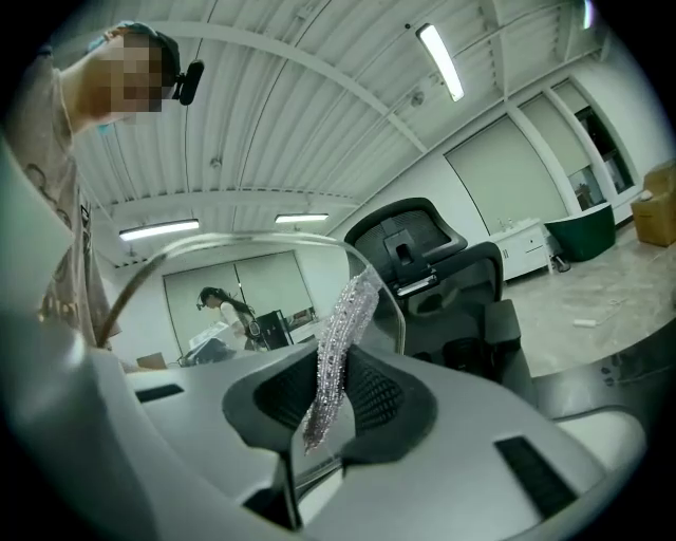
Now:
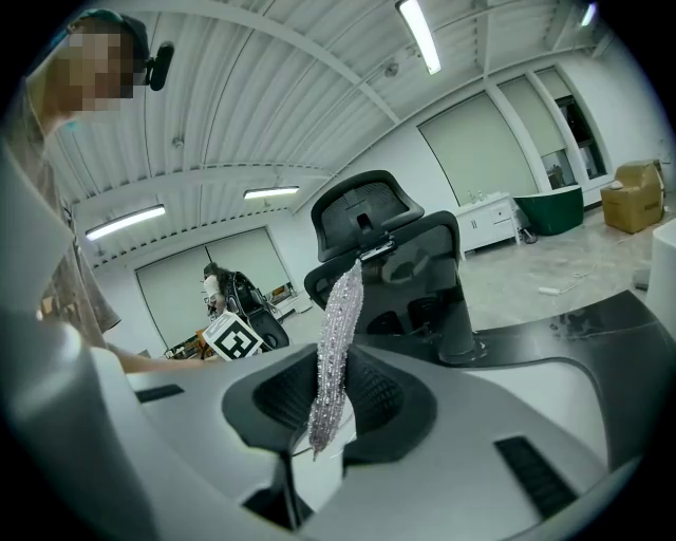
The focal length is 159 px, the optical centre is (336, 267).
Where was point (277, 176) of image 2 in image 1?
[308, 203]
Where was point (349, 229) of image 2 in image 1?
[385, 260]
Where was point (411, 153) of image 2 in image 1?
[439, 182]
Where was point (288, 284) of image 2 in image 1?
[311, 309]
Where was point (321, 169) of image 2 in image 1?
[350, 198]
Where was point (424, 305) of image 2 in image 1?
[461, 347]
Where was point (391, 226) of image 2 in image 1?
[433, 258]
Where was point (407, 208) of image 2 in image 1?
[449, 239]
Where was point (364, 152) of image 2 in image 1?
[393, 182]
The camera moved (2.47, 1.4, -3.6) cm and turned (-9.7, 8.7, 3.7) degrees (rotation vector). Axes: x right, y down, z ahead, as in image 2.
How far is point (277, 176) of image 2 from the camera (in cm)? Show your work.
Match in image 1: (308, 203)
Lens distortion: too large to triangulate
Depth by eye ≈ 259.7 cm
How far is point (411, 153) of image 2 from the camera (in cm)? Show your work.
Match in image 1: (439, 182)
Lens distortion: too large to triangulate
Depth by eye ≈ 249.9 cm
